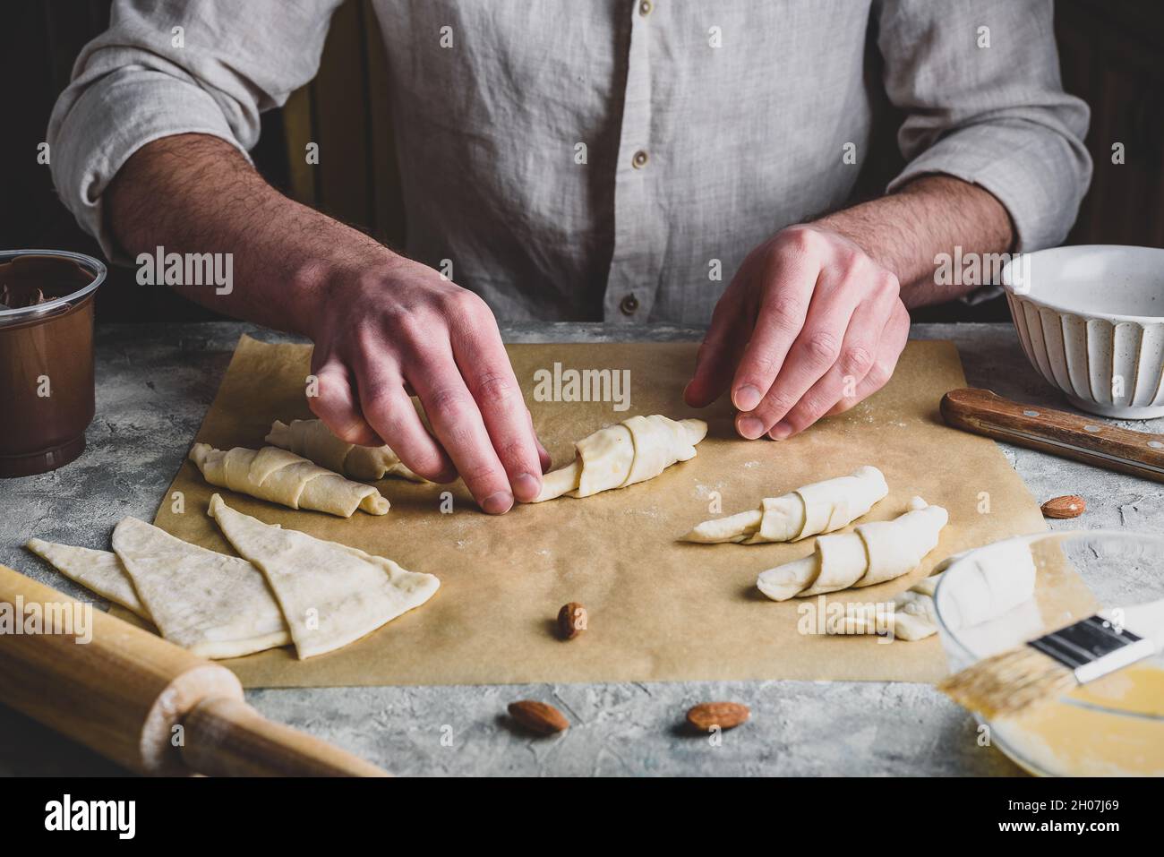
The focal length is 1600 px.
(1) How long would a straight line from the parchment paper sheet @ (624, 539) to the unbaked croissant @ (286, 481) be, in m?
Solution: 0.154 m.
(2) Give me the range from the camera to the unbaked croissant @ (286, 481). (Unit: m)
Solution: 0.714 m.
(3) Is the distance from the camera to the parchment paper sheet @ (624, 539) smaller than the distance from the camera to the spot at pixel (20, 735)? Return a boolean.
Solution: False
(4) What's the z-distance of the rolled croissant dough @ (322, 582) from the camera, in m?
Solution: 0.650 m.
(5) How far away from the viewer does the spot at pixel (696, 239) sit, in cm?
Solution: 96.6 cm.
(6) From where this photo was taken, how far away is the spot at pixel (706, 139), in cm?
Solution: 93.4 cm.
